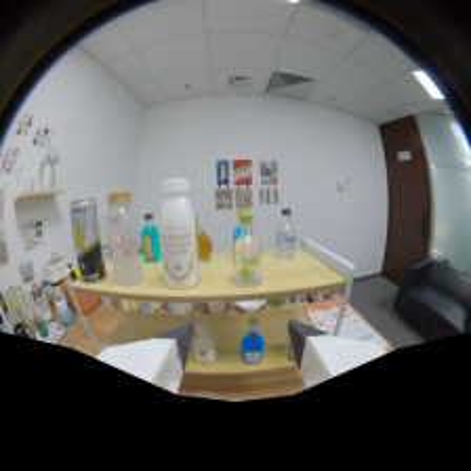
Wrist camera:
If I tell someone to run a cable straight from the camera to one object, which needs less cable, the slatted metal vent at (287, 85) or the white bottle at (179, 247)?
the white bottle
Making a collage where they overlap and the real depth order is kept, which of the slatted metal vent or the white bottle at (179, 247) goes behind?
the slatted metal vent
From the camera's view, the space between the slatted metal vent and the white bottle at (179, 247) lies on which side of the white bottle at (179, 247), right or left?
right
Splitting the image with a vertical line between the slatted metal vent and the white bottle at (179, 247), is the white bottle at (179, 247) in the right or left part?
left
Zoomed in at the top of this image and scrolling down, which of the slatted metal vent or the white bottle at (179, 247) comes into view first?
the slatted metal vent
